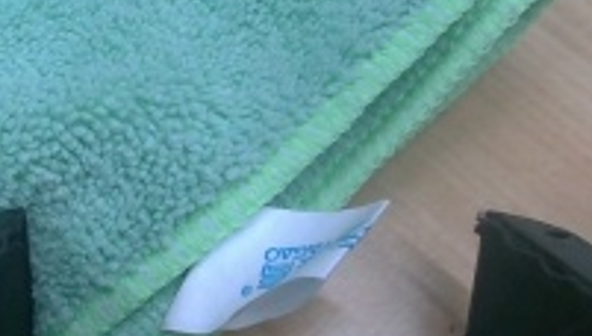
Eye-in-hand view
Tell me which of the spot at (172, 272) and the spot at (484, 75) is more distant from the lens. Of the spot at (172, 272) and the spot at (484, 75), the one with the larger depth is the spot at (484, 75).
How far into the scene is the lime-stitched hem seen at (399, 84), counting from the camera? As far as I can tell, the lime-stitched hem seen at (399, 84) is 10.1 centimetres from the camera.
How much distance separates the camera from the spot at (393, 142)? The camera's distance to the spot at (393, 142) comes out to 10.1 centimetres.
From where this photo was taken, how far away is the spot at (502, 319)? Seen from the camera, the spot at (502, 319) lies at a depth of 8.7 centimetres.
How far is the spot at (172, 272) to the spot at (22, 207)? The distance separating the spot at (172, 272) and the spot at (22, 207) is roughly 2.3 centimetres.
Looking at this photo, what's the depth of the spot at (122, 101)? In camera coordinates, the spot at (122, 101) has a depth of 9.0 centimetres.
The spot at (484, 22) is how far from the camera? The spot at (484, 22) is at a depth of 10.2 centimetres.
